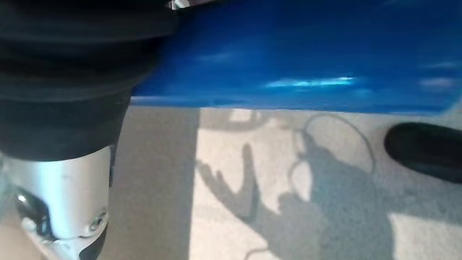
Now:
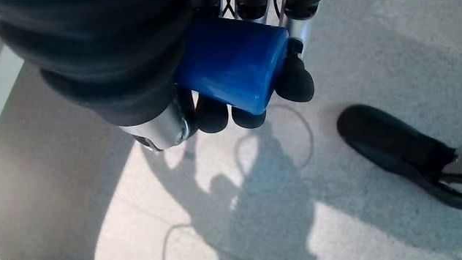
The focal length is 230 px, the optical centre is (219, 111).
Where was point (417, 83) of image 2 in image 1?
hidden
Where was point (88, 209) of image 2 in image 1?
out of view
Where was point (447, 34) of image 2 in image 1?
hidden
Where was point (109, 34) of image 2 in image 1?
on the gripper
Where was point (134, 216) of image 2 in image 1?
out of view
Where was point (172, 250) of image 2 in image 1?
out of view
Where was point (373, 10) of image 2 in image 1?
hidden
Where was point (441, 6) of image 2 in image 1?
hidden
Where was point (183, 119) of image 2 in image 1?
on the gripper
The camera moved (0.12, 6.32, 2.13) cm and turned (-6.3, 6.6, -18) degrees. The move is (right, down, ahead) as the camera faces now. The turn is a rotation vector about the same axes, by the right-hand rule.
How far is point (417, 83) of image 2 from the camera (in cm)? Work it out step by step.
Match in image 1: hidden, so can't triangulate
Estimated depth: about 34.6 cm
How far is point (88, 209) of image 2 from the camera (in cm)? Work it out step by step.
Match in image 1: out of view, so can't triangulate
Estimated depth: about 42.3 cm
